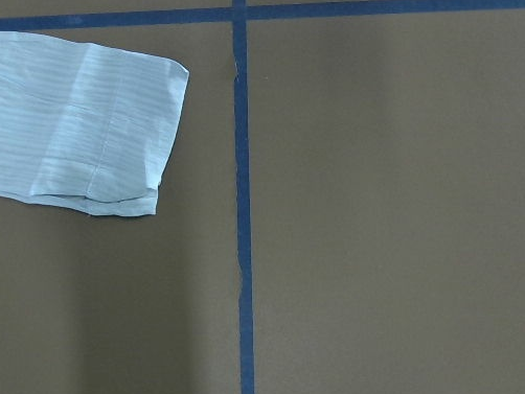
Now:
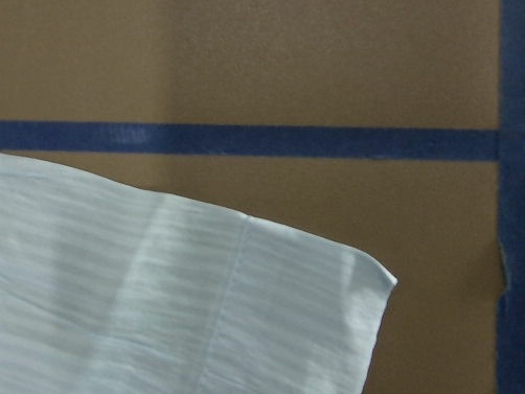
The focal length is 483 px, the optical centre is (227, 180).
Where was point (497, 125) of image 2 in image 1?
[231, 5]
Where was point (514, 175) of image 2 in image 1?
[238, 25]
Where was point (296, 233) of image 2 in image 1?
[147, 57]
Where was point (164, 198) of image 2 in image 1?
[90, 45]
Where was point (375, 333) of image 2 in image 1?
[183, 96]
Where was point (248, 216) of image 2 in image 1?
[126, 51]
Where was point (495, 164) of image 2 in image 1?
[230, 22]
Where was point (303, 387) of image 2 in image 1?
[153, 119]
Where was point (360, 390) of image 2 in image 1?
[177, 121]
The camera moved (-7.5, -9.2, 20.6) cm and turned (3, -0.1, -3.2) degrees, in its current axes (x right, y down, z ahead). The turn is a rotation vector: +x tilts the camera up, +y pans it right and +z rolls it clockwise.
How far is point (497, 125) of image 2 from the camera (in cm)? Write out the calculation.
Match in image 1: (231, 5)
Lens distortion: small
Without the rotation = (231, 5) rotated by (-3, 0.1, 3.2) degrees = (241, 34)
Disparity in x = 241 - 497 = -256 px
Pixels from centre = 241 - 227 = 14 px
Depth = (focal length * move right - pixels from centre * move ahead) / disparity = (483 * (-7.5) - 14 * 20.6) / (-256) = (-3622.5 - 288.4) / (-256) = -3910.9 / (-256) = 15.3 cm
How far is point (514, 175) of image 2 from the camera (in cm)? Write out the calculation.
Match in image 1: (238, 25)
Lens distortion: small
Without the rotation = (238, 25) rotated by (-3, 0.1, 3.2) degrees = (246, 53)
Disparity in x = 246 - 514 = -268 px
Pixels from centre = 246 - 227 = 19 px
Depth = (focal length * move right - pixels from centre * move ahead) / disparity = (483 * (-7.5) - 19 * 20.6) / (-268) = (-3622.5 - 391.4) / (-268) = -4013.9 / (-268) = 15.0 cm
